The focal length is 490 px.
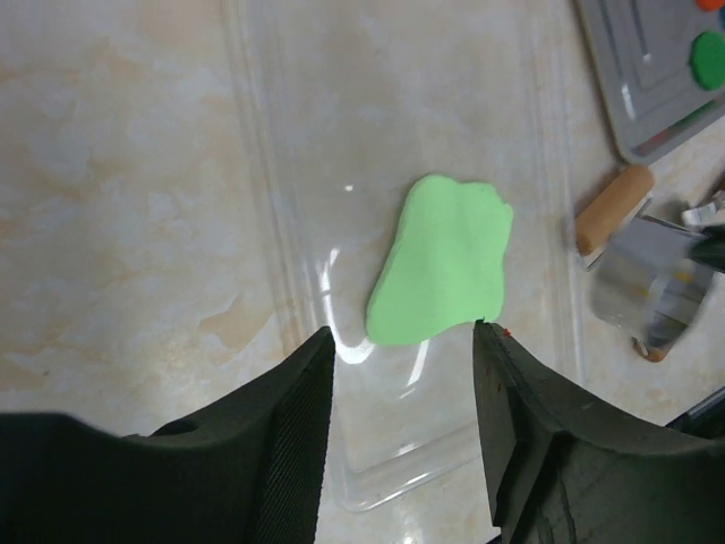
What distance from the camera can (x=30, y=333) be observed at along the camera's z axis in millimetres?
264

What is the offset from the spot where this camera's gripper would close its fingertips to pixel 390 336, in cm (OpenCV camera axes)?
(0.5, 2.6, 19.9)

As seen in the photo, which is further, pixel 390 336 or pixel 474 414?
pixel 474 414

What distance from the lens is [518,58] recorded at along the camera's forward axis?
0.386m

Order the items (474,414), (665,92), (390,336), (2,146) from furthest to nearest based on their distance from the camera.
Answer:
(665,92), (474,414), (390,336), (2,146)

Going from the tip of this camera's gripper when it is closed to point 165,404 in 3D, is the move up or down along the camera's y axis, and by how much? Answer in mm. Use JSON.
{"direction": "down", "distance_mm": 57}

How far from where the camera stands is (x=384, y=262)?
0.347 metres

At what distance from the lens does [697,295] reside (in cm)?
25.4

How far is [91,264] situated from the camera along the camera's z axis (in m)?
0.273

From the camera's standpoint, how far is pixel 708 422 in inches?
21.04

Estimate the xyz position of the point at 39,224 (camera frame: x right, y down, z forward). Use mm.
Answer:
(-163, -24, 263)

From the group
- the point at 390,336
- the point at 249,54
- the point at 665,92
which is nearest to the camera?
the point at 249,54

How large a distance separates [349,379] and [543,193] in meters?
0.226

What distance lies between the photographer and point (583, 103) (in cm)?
42.1

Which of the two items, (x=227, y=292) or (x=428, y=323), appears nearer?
(x=227, y=292)

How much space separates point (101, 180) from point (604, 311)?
27.8 centimetres

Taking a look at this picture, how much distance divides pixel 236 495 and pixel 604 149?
0.470 m

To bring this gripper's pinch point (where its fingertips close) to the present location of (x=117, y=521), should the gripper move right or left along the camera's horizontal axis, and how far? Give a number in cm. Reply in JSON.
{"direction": "left", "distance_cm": 3.5}

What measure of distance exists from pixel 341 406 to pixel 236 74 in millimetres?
222

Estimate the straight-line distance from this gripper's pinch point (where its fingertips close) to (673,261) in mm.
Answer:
162

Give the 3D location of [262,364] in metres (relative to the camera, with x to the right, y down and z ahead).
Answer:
(-0.062, 0.058, 0.315)

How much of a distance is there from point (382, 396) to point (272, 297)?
0.357 ft

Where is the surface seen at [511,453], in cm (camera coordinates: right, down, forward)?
(2.8, 3.4, 9.0)

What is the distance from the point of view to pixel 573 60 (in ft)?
1.353

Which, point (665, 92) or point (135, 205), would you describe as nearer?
point (135, 205)

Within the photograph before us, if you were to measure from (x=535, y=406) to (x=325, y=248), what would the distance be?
0.836ft

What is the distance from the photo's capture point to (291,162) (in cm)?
31.4
